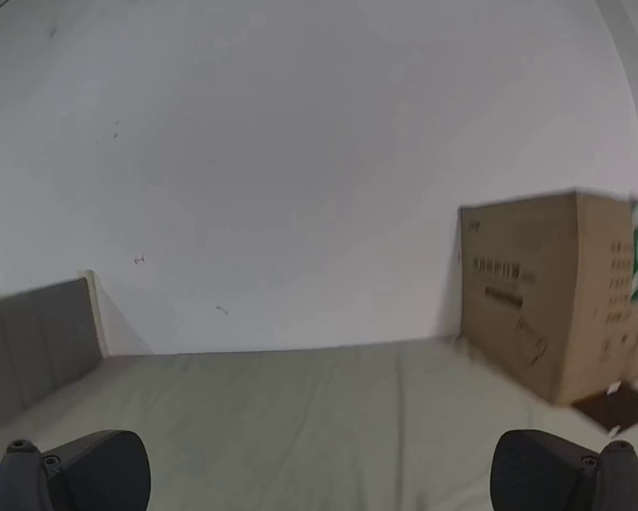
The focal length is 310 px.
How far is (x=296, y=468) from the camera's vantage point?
0.455m

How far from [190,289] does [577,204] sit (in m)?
1.212

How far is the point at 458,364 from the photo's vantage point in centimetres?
82.8

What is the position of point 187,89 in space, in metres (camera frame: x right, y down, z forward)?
(-0.510, -0.667, 1.043)

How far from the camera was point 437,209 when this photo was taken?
108.5 cm

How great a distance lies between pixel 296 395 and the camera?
2.393 ft

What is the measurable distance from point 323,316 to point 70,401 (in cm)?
91.4

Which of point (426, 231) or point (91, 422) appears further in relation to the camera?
point (426, 231)

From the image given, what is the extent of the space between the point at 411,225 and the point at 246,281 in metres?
0.636

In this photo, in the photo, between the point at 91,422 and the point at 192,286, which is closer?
the point at 91,422

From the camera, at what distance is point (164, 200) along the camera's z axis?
1.073 m

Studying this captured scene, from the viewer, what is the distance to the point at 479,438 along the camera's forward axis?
1.564 ft

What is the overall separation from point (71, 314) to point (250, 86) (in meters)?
1.089

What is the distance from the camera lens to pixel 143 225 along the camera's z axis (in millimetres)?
1078

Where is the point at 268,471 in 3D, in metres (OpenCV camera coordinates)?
(-0.089, 0.377, 0.445)

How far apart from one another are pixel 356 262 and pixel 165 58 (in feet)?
3.824

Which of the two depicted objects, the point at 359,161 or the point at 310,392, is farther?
the point at 359,161

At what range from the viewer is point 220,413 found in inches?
25.58

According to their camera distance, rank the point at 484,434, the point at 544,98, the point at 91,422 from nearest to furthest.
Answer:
the point at 484,434 → the point at 91,422 → the point at 544,98

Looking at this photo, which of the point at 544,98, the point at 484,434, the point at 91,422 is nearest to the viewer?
the point at 484,434

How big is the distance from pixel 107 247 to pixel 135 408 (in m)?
0.728

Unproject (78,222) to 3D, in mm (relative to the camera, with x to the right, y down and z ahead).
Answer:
(-1043, -172, 1069)

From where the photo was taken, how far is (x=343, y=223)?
3.567ft
